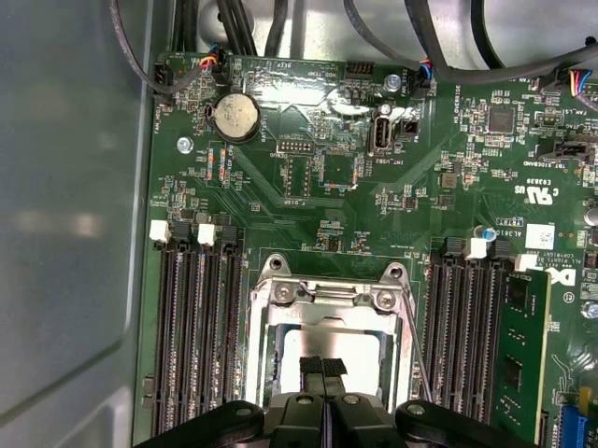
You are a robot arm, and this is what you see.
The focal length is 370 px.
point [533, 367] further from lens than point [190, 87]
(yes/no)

no

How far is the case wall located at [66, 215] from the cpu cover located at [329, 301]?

0.108 m

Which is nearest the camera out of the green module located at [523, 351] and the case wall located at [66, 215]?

the case wall

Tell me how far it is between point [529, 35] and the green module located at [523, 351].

0.153 m

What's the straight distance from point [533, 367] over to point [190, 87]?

0.189 m

